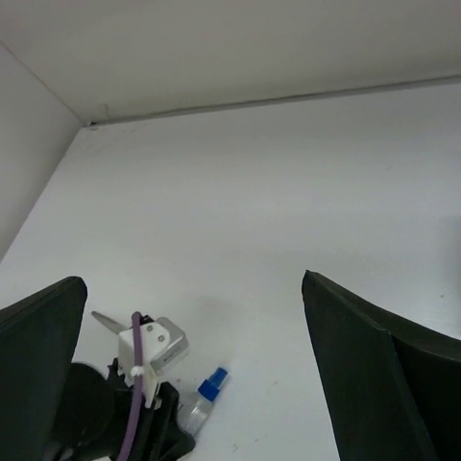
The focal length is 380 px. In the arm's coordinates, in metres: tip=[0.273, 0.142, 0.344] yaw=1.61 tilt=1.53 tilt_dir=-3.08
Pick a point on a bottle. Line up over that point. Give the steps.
Bottle: at (197, 403)
Going straight down, the gripper lands at: (343, 425)
Gap right in the picture ≈ -0.154 m
Gap up in the picture ≈ 0.032 m
Picture right, in the arm's axes = (cos(yaw), sin(yaw)) = (cos(1.61), sin(1.61)) = (-0.039, 0.999)
Picture up, in the arm's axes = (-sin(yaw), cos(yaw)) = (-0.999, -0.039)
Move = gap right × picture right + gap up × picture up = -0.154 × (-0.039, 0.999) + 0.032 × (-0.999, -0.039) = (-0.026, -0.155) m
New position = tip + move = (0.273, 0.142) + (-0.026, -0.155) = (0.247, -0.013) m
Length of the move = √((-0.026)² + (-0.155)²) = 0.157 m
Lined up before the move (within 0.02 m)? 0.157 ≥ 0.02, so no
